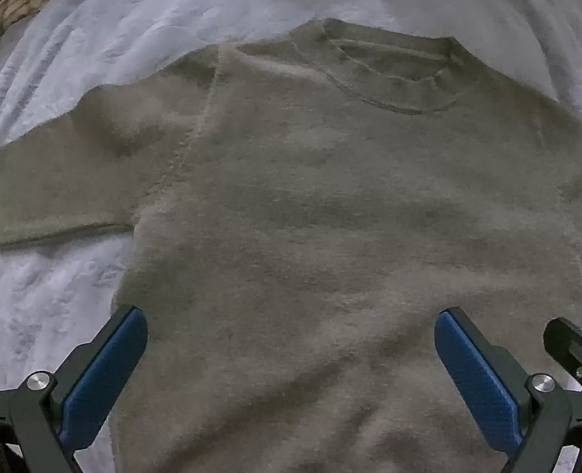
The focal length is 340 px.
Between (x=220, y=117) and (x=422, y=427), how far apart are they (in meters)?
0.260

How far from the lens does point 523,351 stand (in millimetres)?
197

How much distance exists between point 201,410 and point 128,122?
0.751 feet

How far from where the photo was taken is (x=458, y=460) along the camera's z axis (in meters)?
0.192

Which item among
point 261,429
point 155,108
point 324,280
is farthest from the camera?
point 155,108

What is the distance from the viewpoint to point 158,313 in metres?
0.217

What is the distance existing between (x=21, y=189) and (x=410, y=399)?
390 millimetres

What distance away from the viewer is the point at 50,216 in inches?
10.37

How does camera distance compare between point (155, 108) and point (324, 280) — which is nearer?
point (324, 280)

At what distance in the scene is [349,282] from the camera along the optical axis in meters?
0.212

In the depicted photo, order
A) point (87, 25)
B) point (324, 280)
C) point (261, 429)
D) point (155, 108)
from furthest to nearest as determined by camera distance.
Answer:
1. point (87, 25)
2. point (155, 108)
3. point (324, 280)
4. point (261, 429)

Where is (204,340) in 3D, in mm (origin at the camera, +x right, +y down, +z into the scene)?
(-53, 65, 200)

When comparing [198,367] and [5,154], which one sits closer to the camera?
[198,367]

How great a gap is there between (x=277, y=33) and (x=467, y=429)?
0.365 m

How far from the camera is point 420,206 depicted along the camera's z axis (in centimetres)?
22.9

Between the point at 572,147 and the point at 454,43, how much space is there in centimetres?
14.6

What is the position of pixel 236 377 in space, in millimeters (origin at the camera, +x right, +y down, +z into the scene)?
(-32, 84, 189)

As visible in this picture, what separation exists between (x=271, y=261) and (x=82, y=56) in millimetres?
321

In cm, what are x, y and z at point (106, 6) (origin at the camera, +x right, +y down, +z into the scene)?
(-22.8, -27.6, 30.5)

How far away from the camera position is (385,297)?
20.8 cm

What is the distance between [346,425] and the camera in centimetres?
18.4

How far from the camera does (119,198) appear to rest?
244 mm

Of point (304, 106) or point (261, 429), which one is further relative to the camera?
point (304, 106)
